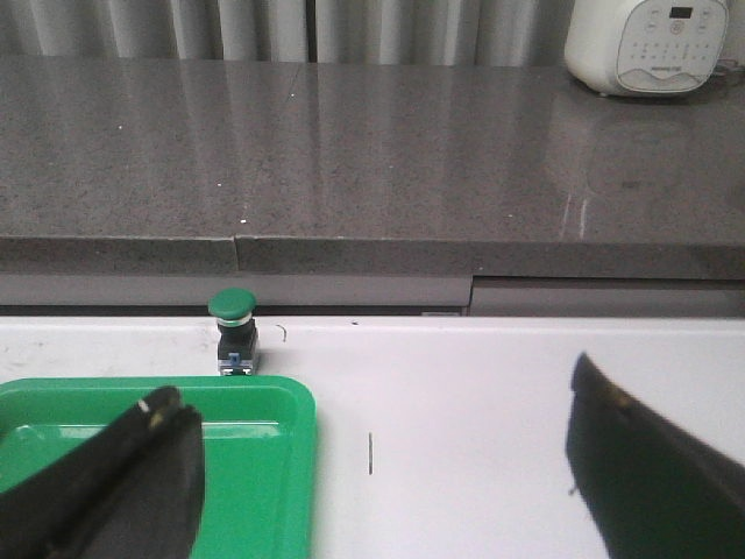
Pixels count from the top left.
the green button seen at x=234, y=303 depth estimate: 47.0 centimeters
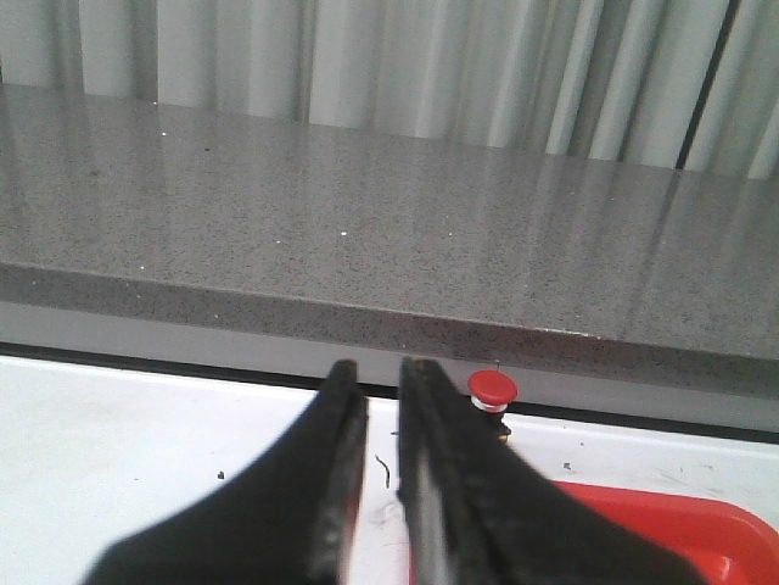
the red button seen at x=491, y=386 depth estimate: 46.9 centimeters
